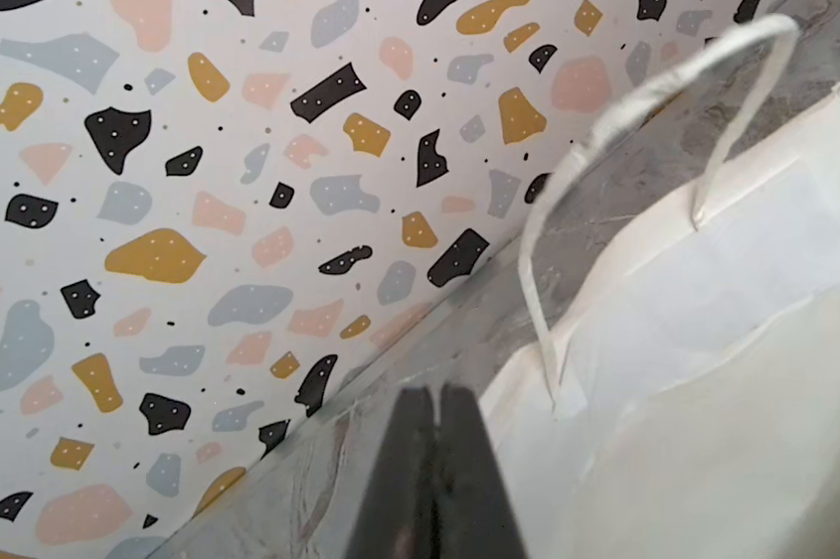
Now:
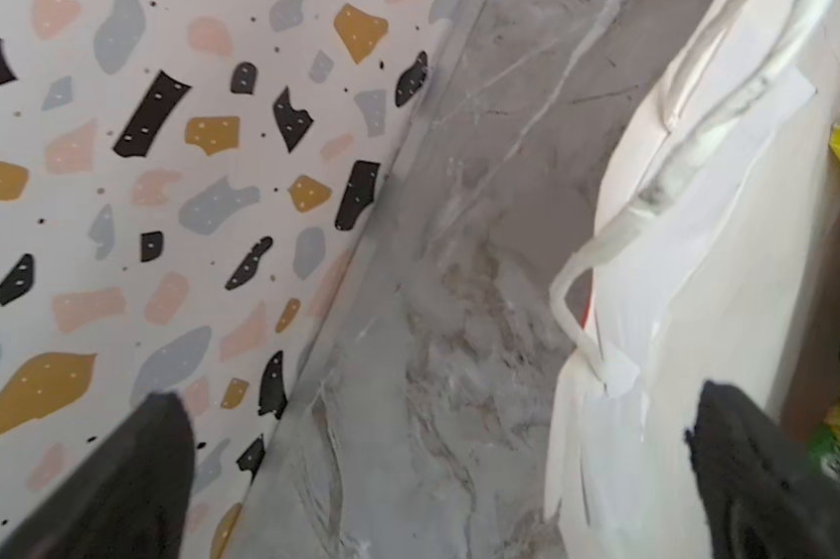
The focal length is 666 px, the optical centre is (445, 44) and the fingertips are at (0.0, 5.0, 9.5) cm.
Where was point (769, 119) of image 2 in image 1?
[803, 273]
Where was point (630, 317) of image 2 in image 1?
[603, 368]
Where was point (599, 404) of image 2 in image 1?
[543, 416]
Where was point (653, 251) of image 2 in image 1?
[645, 327]
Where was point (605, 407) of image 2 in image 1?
[547, 423]
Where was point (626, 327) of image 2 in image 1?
[596, 373]
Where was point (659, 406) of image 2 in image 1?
[604, 476]
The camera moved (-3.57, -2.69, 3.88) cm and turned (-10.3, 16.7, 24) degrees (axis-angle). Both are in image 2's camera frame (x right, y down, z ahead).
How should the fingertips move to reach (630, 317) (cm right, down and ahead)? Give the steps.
Same point in image 1: (603, 368)
Lens distortion: small
With the camera's turn undone = (603, 368) rotated by (10.3, -16.7, -24) degrees = (490, 179)
Shift in x = 490 - 630 = -140 px
Pixels from centre = 490 - 445 = 45 px
Depth = (focal length × move right - pixels from centre × move ahead) / shift = (666 × (-3.57) - 45 × 3.88) / (-140) = (-2377.62 - 174.6) / (-140) = -2552.22 / (-140) = 18.2 cm
Right of the camera ≈ 5.1 cm
Down from the camera ≈ 7.0 cm
From the fingertips = (right, down, depth) - fingertips = (5.1, 7.0, 18.2) - (0.0, 5.0, 9.5) = (5.1, 2.0, 8.7) cm
Between the fingers? no
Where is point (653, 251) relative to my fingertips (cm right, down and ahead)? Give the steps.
Same point in image 1: (645, 327)
Lens distortion: small
With the camera's turn undone = (645, 327) rotated by (10.3, -16.7, -24) degrees = (509, 129)
Shift in x = 509 - 653 = -144 px
Pixels from centre = 509 - 445 = 64 px
Depth = (focal length × move right - pixels from centre × move ahead) / shift = (666 × (-3.57) - 64 × 3.88) / (-144) = (-2377.62 - 248.32) / (-144) = -2625.94 / (-144) = 18.2 cm
Right of the camera ≈ 5.7 cm
Down from the camera ≈ 5.3 cm
From the fingertips = (right, down, depth) - fingertips = (5.7, 5.3, 18.2) - (0.0, 5.0, 9.5) = (5.7, 0.3, 8.7) cm
Between the fingers? no
